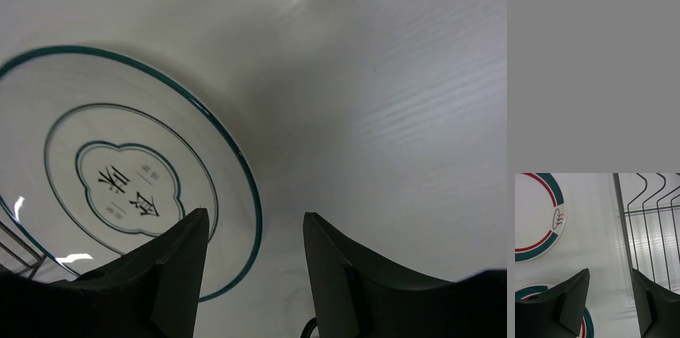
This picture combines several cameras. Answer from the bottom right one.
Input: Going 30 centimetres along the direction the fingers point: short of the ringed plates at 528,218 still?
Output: No
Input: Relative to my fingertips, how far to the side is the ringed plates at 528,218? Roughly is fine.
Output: Left: 16 centimetres
